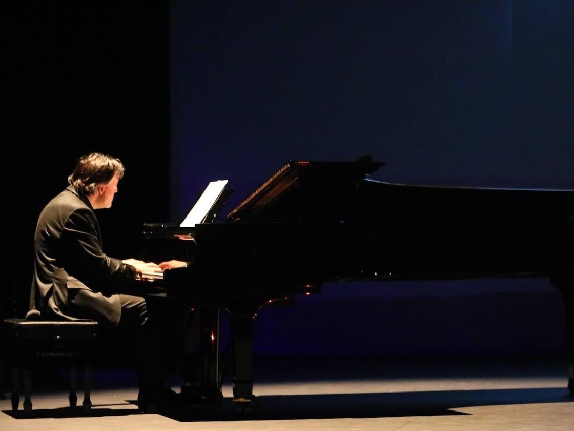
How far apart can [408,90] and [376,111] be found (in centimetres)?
27

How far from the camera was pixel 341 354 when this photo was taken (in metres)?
14.2

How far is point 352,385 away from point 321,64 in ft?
12.9

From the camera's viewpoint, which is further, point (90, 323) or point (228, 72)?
point (228, 72)

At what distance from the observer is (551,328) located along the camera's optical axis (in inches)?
550

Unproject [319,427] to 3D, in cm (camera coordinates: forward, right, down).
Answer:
(770, 13, 84)

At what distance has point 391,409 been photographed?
876 centimetres

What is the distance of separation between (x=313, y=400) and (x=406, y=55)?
5.10m

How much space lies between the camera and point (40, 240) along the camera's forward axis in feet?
28.2

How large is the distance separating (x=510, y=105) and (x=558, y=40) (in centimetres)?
58

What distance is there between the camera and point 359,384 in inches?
434

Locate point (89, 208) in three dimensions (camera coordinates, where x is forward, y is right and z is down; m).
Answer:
(8.58, -0.88, -0.03)

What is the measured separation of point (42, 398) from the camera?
32.8 ft

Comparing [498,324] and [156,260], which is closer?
[156,260]

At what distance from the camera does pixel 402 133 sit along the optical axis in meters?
14.1

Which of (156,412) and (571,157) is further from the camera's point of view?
(571,157)

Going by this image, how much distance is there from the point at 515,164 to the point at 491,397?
4462mm

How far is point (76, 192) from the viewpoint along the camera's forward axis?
867cm

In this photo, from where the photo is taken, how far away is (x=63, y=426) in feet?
26.1

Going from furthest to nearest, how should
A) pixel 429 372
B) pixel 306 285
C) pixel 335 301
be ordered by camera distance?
pixel 335 301 → pixel 429 372 → pixel 306 285

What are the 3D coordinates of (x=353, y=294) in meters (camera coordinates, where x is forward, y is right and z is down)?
(14.21, 0.49, 0.58)

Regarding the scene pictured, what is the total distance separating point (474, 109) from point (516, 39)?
58 cm

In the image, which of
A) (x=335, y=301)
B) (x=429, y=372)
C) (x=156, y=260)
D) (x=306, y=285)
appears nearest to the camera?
(x=306, y=285)
